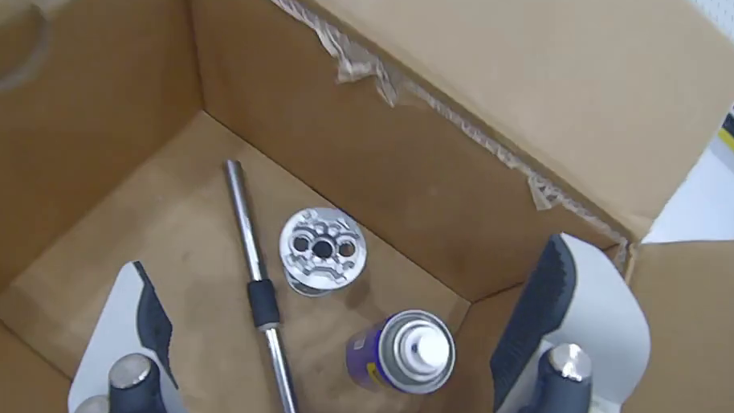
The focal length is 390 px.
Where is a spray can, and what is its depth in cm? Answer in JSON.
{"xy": [406, 352], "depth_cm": 19.4}
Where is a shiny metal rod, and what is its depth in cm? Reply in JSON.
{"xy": [235, 177], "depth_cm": 30.2}
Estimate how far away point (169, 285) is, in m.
0.278
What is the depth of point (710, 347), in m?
0.138
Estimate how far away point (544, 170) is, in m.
0.190
